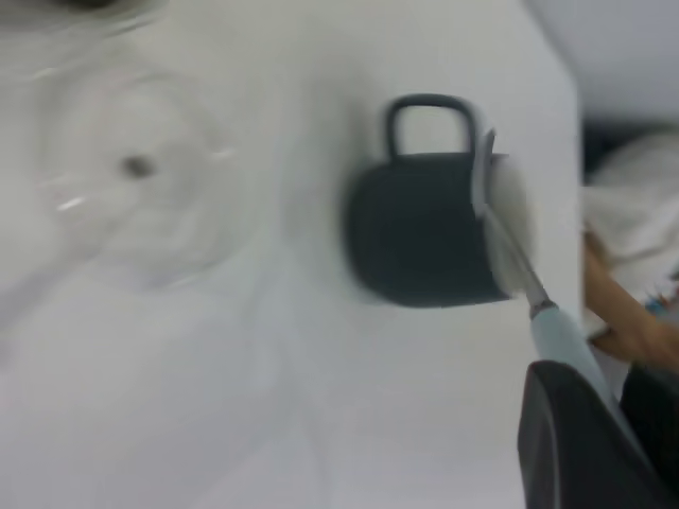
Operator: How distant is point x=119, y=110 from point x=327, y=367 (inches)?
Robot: 7.0
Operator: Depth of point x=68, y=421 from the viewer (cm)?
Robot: 22.7
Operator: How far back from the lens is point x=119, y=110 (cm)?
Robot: 24.8
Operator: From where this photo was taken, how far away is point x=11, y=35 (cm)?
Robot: 21.4
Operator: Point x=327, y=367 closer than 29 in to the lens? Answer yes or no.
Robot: Yes.
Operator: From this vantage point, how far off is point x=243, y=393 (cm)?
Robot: 30.1
